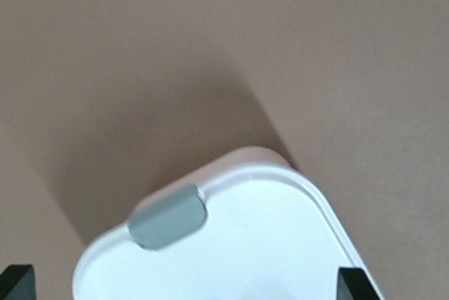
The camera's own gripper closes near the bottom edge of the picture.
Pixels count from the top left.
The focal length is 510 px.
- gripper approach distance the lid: 0.257 m.
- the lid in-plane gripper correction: Right by 0.000 m / down by 0.129 m.
